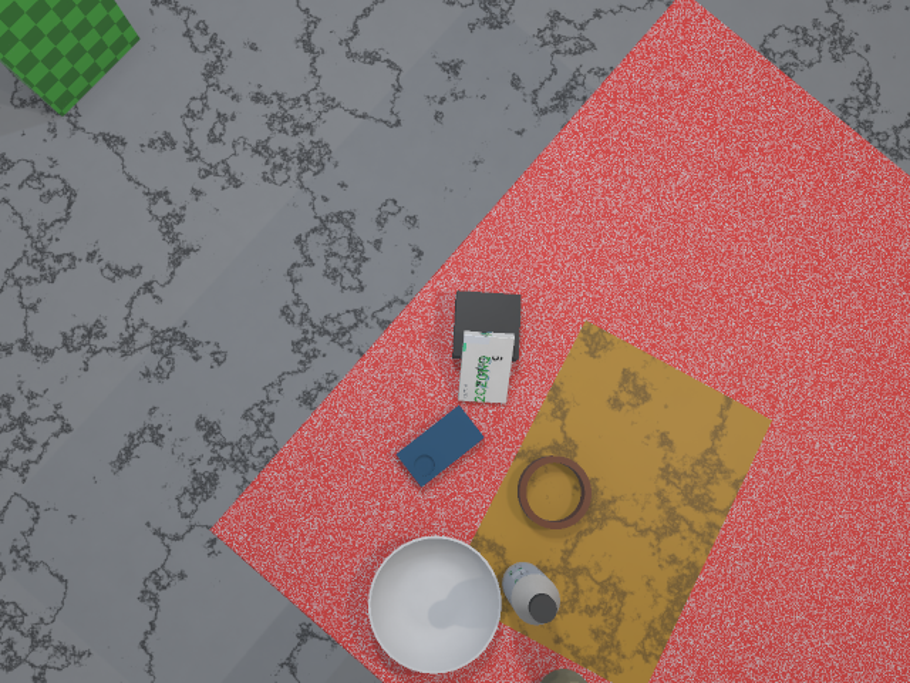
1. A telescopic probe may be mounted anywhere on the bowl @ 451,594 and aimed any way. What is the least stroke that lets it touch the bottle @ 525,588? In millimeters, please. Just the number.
6
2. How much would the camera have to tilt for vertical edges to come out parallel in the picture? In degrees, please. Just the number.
82
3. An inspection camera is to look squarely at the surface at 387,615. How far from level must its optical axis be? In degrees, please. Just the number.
50
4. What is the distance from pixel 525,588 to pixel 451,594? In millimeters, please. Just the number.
148
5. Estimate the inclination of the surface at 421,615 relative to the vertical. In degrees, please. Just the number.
90
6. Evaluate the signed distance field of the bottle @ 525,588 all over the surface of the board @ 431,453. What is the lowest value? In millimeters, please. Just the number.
152
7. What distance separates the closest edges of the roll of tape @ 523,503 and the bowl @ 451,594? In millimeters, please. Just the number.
78
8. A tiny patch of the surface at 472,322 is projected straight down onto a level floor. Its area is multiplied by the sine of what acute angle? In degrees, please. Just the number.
90
